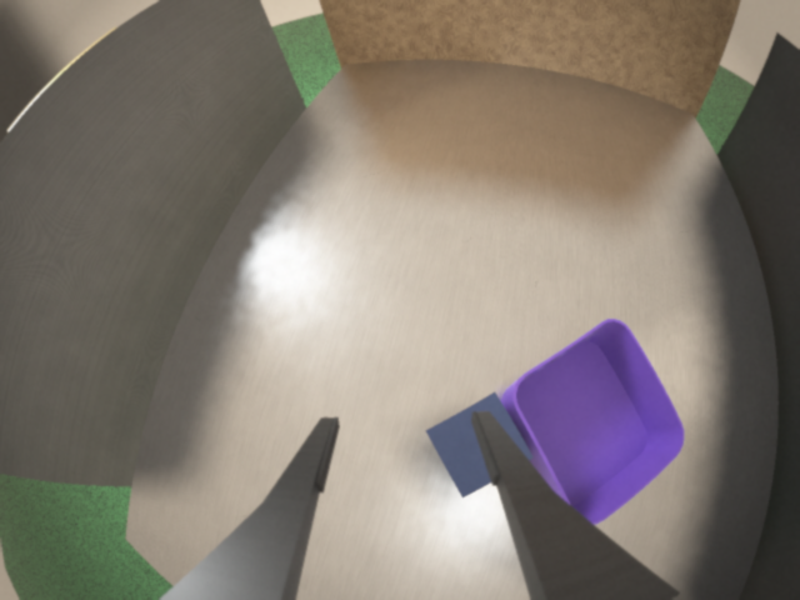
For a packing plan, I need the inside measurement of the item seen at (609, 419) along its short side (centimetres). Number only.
10
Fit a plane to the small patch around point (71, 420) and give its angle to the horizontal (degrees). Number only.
90
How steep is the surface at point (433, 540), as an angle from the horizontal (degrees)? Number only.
0
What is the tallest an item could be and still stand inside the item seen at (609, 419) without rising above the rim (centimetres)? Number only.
5
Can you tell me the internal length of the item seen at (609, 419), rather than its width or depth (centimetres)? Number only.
12
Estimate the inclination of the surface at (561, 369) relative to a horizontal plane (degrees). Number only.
0
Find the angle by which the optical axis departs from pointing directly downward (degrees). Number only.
26
